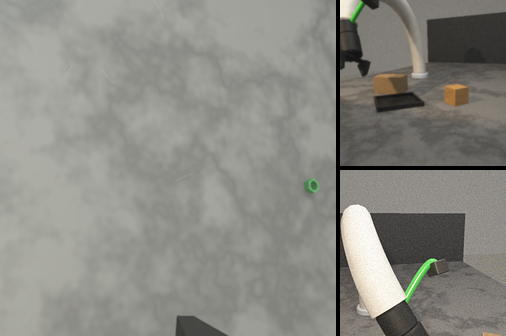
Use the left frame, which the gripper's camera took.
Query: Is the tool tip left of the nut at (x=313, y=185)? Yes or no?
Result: Yes
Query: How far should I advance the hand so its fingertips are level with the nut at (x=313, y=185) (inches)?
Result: 8.1 inches
